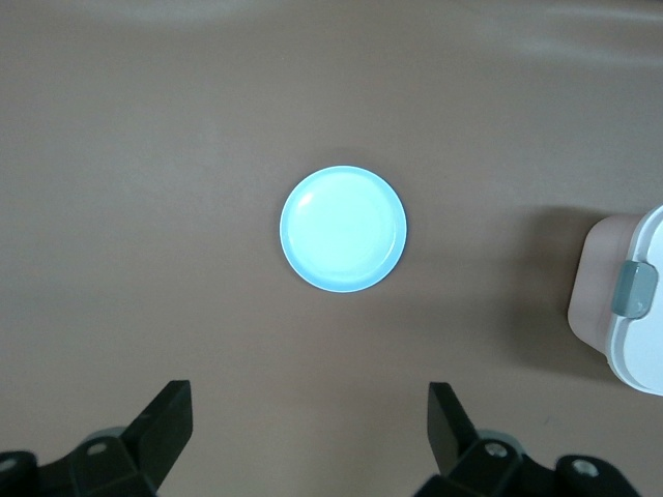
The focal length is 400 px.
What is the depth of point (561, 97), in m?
0.586
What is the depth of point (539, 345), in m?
0.625
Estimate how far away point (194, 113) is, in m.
0.590
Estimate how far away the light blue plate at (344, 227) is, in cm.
59.0
